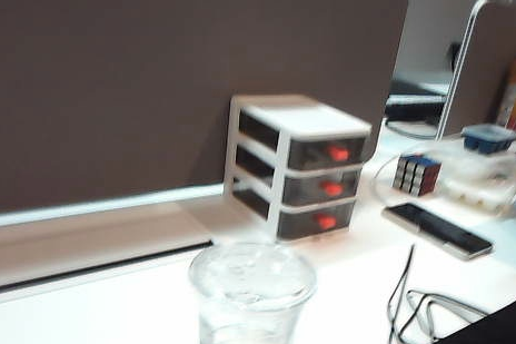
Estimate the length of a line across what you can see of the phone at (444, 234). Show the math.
Real size ≈ 16.5 cm
Edge pixels: (389, 207), (483, 254)
Apparent size = √((483 - 389)² + (254 - 207)²) = 105 px
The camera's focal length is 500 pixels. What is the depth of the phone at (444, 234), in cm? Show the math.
Distance = focal length × real size / apparent size = 500 × 16.5 / 105 = 78.6 cm
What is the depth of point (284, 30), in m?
0.71
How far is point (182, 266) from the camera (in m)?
0.58
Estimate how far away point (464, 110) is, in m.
1.08
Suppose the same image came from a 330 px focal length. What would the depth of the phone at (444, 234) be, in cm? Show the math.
Distance = focal length × real size / apparent size = 330 × 16.5 / 105 = 51.9 cm
